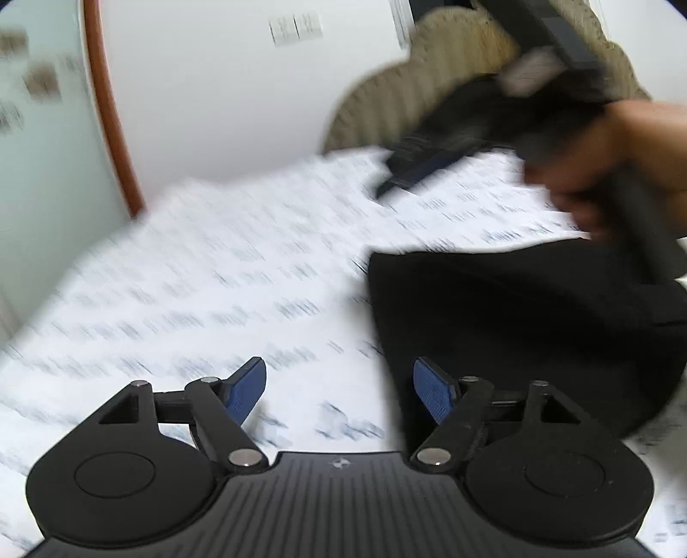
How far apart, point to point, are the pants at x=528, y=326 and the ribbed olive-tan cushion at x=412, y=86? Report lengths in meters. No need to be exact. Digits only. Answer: 1.05
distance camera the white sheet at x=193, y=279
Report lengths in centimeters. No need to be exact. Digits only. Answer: 34
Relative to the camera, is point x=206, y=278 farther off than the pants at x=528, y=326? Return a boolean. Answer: true
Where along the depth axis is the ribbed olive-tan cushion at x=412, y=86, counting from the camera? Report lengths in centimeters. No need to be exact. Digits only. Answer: 94
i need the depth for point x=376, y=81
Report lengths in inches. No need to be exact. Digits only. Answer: 37
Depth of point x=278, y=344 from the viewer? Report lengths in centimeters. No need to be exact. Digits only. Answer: 23
